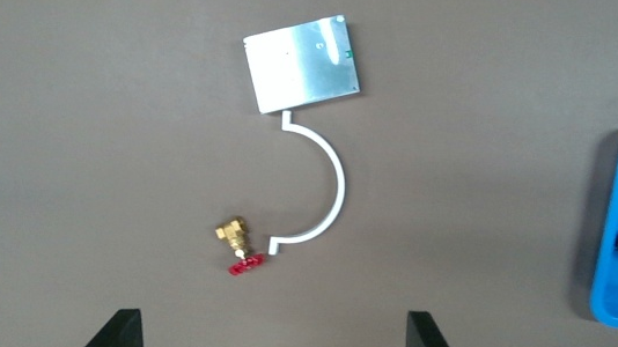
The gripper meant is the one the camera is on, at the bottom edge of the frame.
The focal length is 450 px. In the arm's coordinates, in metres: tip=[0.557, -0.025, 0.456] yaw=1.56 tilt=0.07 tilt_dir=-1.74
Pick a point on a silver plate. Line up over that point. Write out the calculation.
Silver plate: pixel (302, 65)
Going straight down, the gripper lands at: (319, 184)
Gap right in the picture ≈ -0.017 m
Gap up in the picture ≈ 0.158 m
Picture right, in the arm's axes = (cos(yaw), sin(yaw)) = (cos(1.56), sin(1.56)) = (0.011, 1.000)
Picture up, in the arm's axes = (-sin(yaw), cos(yaw)) = (-1.000, 0.011)
Move = gap right · picture right + gap up · picture up = -0.017 · (0.011, 1.000) + 0.158 · (-1.000, 0.011) = (-0.158, -0.015) m
Goal = tip + move = (0.557, -0.025) + (-0.158, -0.015) = (0.399, -0.040) m
Length of the move = √((-0.158)² + (-0.015)²) = 0.159 m
Lined up before moving (within 0.02 m)? 0.159 ≥ 0.02, so no
